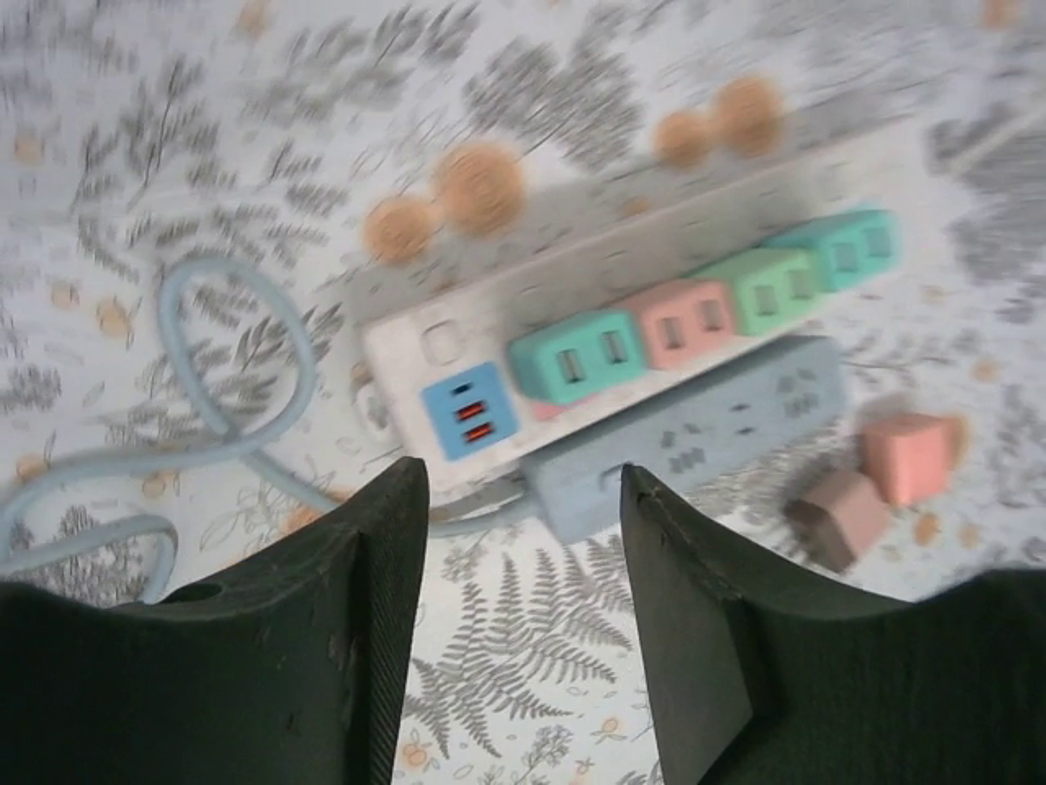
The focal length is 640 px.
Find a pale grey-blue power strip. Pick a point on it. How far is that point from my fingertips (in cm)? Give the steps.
Where the fingertips would meet: pixel (522, 474), depth ≈ 14.9 cm
Pale grey-blue power strip: pixel (713, 424), depth ≈ 31.2 cm
Ahead = object depth - fingertip depth = 31.2 - 14.9 = 16.3 cm
Right of the fingertips ≈ 9.5 cm
Down from the fingertips ≈ -0.4 cm
Total distance = √(ahead² + right² + down²) = √(16.3² + 9.5² + (-0.4)²) = 18.9 cm
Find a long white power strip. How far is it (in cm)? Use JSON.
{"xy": [419, 347], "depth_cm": 26.3}
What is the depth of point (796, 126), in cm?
33.4
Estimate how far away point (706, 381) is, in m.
0.31
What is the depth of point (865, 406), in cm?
37.4
